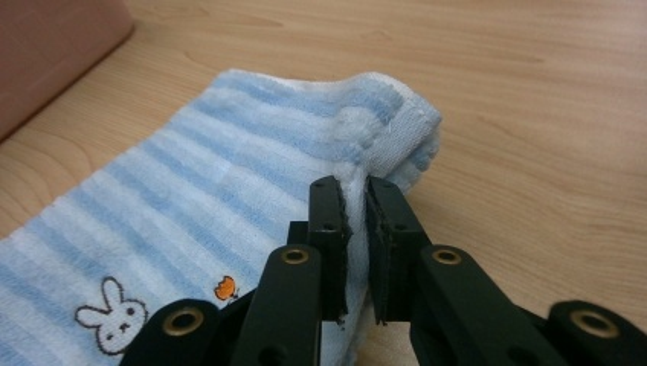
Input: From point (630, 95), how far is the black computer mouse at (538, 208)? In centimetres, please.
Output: not in the image
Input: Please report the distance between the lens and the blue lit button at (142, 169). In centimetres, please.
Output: not in frame
